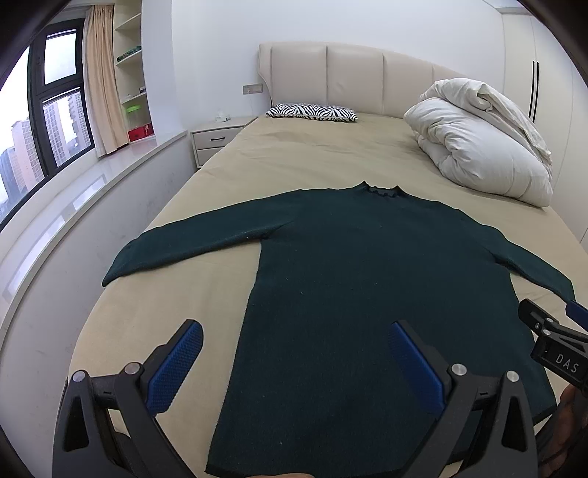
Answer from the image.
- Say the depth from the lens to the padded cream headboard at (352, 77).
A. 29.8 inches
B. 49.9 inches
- B. 49.9 inches
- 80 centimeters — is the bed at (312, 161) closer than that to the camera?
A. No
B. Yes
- B. Yes
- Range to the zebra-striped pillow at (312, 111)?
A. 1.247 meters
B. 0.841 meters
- A. 1.247 meters
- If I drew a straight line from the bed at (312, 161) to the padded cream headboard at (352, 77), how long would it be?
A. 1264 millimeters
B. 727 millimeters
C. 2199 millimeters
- A. 1264 millimeters
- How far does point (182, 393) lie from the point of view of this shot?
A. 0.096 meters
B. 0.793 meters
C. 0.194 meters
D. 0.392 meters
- C. 0.194 meters
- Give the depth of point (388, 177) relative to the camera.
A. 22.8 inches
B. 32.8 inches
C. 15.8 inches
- A. 22.8 inches
